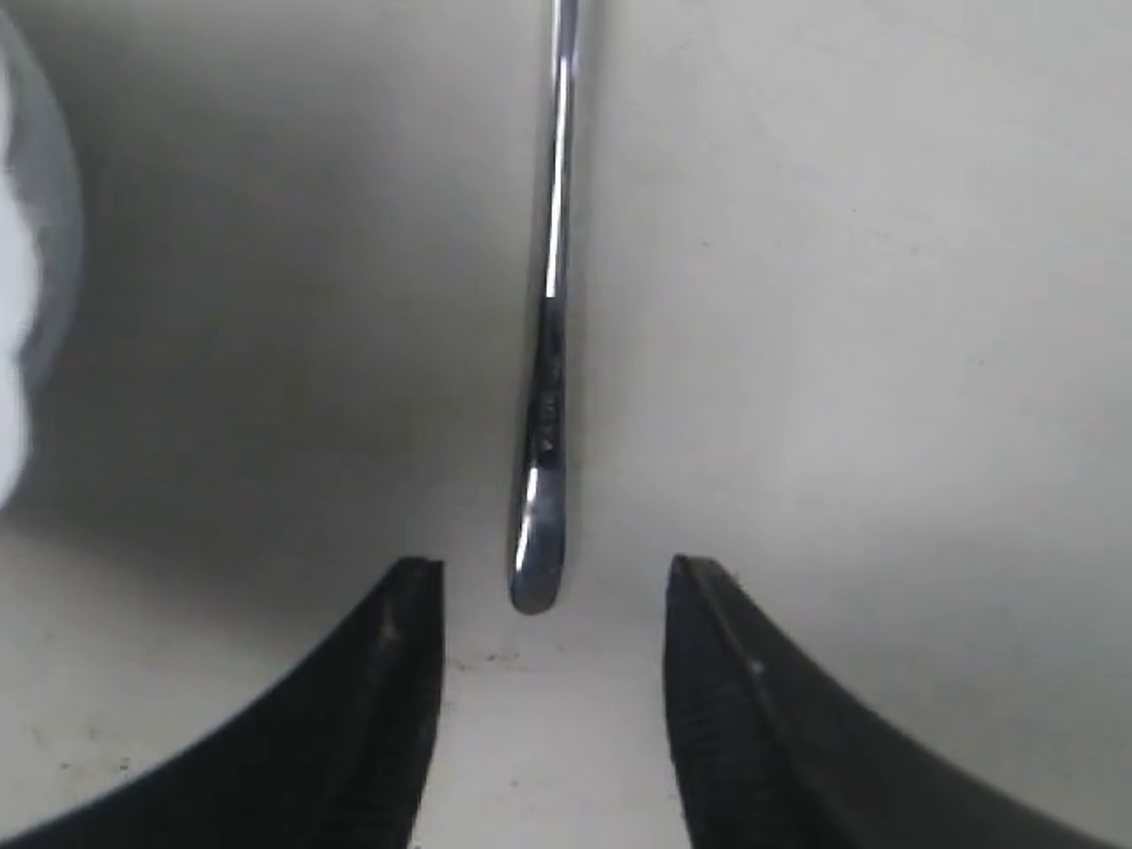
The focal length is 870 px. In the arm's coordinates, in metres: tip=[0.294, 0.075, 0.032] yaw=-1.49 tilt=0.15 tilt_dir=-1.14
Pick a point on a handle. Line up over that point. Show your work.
Handle: pixel (547, 356)
Spot straight below the gripper: (522, 484)
Error right in the image ≈ 0.004 m
Error up in the image ≈ 0.024 m
Image right, in the arm's axes = (cos(yaw), sin(yaw)) = (cos(-1.49), sin(-1.49)) = (0.081, -0.997)
Image up, in the arm's axes = (-sin(yaw), cos(yaw)) = (0.997, 0.081)
Move = error right * image right + error up * image up = 0.004 * (0.081, -0.997) + 0.024 * (0.997, 0.081) = (0.024, -0.002) m
Target = tip + move = (0.294, 0.075) + (0.024, -0.002) = (0.318, 0.073) m
Length of the move = sqrt(0.024^2 + (-0.002)^2) = 0.024 m
Already lined up (within 0.02 m)? 0.024 >= 0.02, so no
